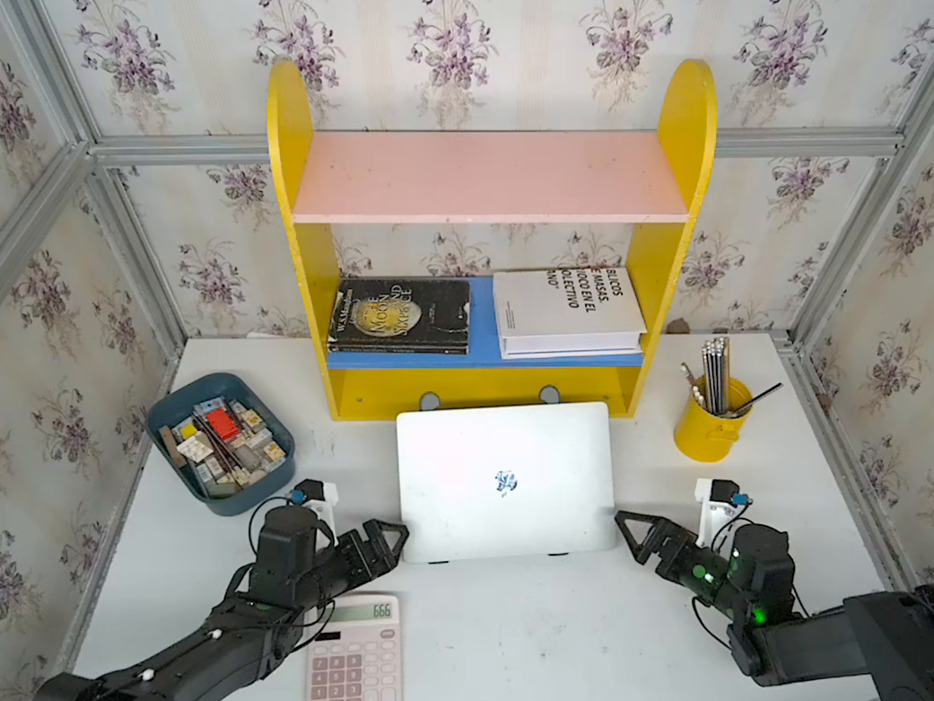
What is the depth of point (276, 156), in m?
0.746
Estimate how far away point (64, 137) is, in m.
0.920
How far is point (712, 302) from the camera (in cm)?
123.8
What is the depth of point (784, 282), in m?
1.206
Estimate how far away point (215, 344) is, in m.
1.242
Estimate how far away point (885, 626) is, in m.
0.488
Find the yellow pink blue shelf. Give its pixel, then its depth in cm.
(327, 179), 85.2 cm
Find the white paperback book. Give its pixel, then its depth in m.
(536, 313), 1.011 m
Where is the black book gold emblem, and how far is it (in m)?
(370, 315), 1.042 m
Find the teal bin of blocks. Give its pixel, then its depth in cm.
(221, 437), 104.4 cm
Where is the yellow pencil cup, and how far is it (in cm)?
(704, 435), 100.1 cm
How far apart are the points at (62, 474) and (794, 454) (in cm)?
112.5
